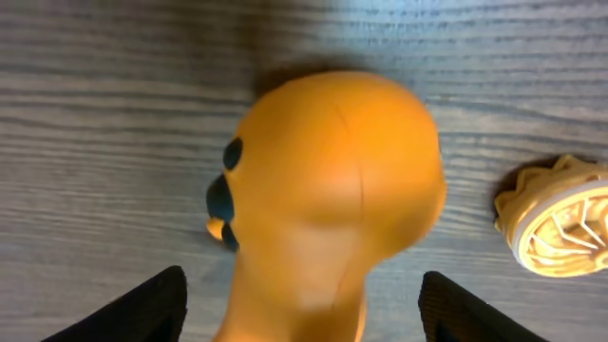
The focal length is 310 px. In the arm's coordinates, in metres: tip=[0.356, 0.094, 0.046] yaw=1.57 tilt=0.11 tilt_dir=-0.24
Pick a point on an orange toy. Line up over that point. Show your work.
Orange toy: at (326, 196)
Where the gripper would land: (302, 281)
Offset right in the image: about 0.005 m
Offset up in the image: about 0.037 m
Image right, in the arm's axes = (cos(yaw), sin(yaw)) = (cos(1.57), sin(1.57)) = (0.001, 1.000)
Image up, in the arm's axes = (-sin(yaw), cos(yaw)) = (-1.000, 0.001)
Move = offset right * image right + offset up * image up = 0.005 * (0.001, 1.000) + 0.037 * (-1.000, 0.001) = (-0.037, 0.005) m
Target = tip + move = (0.356, 0.094) + (-0.037, 0.005) = (0.319, 0.099) m
Distance to move = sqrt((-0.037)^2 + 0.005^2) = 0.037 m
Already lined up (within 0.02 m)? 0.037 >= 0.02, so no
